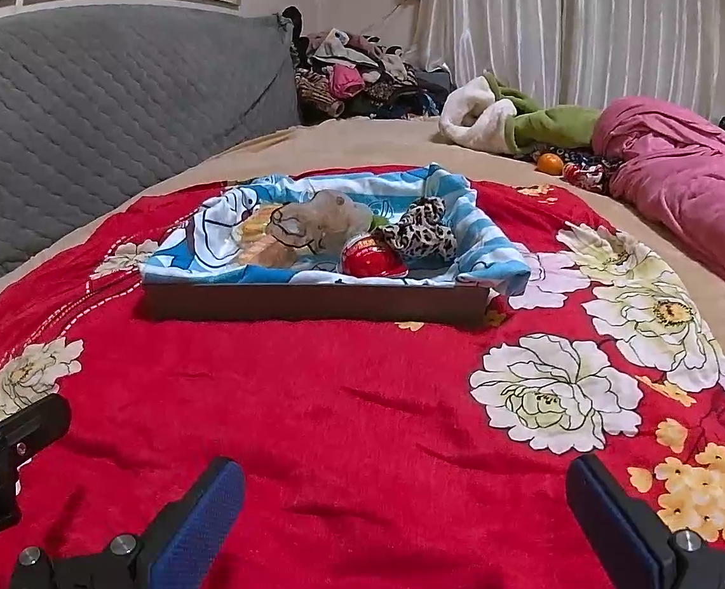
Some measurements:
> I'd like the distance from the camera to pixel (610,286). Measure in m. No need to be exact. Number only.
0.32
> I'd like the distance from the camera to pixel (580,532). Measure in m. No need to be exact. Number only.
0.13
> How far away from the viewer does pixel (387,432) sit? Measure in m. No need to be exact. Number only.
0.20
